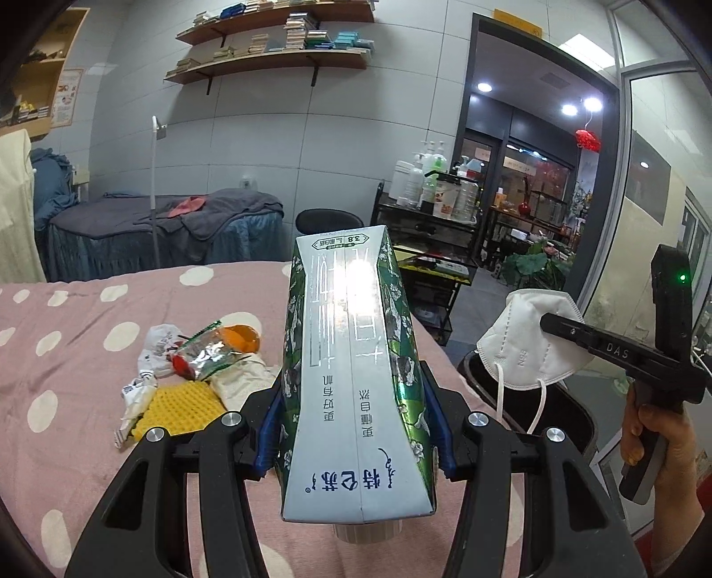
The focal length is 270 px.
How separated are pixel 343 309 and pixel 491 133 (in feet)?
15.270

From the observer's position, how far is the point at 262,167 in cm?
127.6

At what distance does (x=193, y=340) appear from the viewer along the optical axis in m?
0.252

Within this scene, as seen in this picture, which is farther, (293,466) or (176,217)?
(176,217)

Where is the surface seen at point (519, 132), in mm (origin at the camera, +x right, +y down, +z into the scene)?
(2585, -2662, 3211)

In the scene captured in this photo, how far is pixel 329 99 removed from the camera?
1.079 meters

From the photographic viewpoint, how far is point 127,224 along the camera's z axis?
75.3 centimetres

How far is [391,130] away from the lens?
1.110 metres

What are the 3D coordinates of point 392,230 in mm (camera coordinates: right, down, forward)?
(113, -220, 865)

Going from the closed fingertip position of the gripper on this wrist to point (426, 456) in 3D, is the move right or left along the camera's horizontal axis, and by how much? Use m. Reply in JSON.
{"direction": "right", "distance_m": 0.021}

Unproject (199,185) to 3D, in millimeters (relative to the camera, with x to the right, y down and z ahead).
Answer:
(-961, -689, 1358)

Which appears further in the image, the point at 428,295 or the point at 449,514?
the point at 428,295

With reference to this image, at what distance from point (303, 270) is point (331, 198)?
4.230 feet

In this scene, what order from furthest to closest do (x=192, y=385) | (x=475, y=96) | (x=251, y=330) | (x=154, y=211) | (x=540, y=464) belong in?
(x=475, y=96), (x=154, y=211), (x=251, y=330), (x=192, y=385), (x=540, y=464)

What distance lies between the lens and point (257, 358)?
274 millimetres

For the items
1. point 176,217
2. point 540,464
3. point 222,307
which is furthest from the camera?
point 176,217

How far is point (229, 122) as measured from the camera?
1177 millimetres

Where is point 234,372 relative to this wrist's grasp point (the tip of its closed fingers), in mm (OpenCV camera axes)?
(-117, 36, 105)

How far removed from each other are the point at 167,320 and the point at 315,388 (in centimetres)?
37.1

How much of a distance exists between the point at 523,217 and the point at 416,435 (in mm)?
4607

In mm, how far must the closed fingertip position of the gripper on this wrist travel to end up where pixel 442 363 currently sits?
246

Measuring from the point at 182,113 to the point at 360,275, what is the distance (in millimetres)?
1913

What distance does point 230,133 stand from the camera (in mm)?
1207

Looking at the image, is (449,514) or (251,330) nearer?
(449,514)

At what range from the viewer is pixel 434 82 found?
3.147 feet

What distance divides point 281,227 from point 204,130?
0.873m

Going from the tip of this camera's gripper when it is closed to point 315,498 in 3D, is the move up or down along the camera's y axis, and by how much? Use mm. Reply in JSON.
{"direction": "down", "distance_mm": 22}
